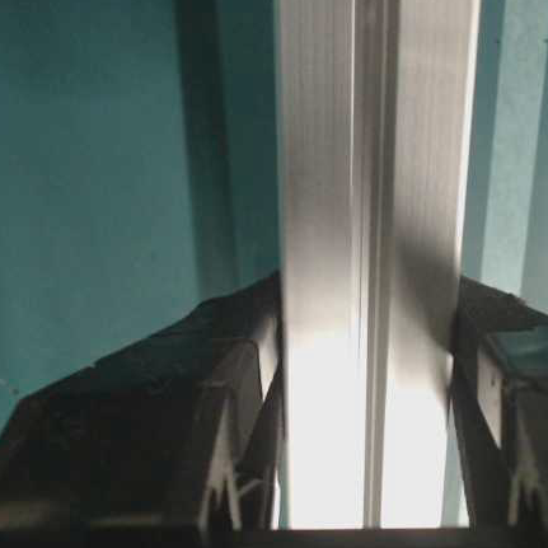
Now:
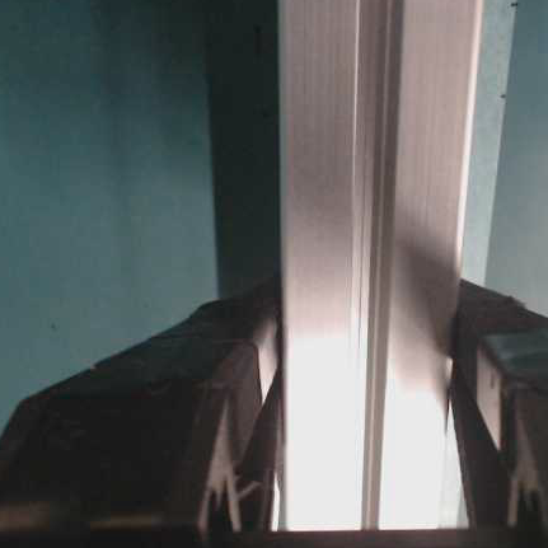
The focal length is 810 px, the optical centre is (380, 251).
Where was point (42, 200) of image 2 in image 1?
[146, 140]
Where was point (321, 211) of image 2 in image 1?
moved
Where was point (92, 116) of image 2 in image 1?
[190, 65]
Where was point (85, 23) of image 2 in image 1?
out of view
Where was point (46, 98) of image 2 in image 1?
[151, 50]
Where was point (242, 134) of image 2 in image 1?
hidden
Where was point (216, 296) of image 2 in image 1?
hidden
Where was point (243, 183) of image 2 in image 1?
hidden
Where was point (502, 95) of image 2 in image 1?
[545, 41]
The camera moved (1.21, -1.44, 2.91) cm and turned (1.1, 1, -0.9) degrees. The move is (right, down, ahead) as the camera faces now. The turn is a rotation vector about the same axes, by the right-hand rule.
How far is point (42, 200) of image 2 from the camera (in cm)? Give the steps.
In image 1: (146, 140)
Lens distortion: small
With the camera's turn undone = (146, 140) rotated by (-1.1, -1, 0.9) degrees = (133, 151)
Parallax in x = 133 - 42 = 91 px
Pixels from centre = 133 - 380 = -247 px
Depth = (focal length · move right - pixels from centre · move ahead) / parallax = (810 · 1.21 - (-247) · 2.91) / 91 = (980.1 - (-718.77)) / 91 = 1698.87 / 91 = 18.7 cm
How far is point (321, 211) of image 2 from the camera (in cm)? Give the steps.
In image 1: it moved, so can't triangulate
Estimated depth ≈ 12.8 cm
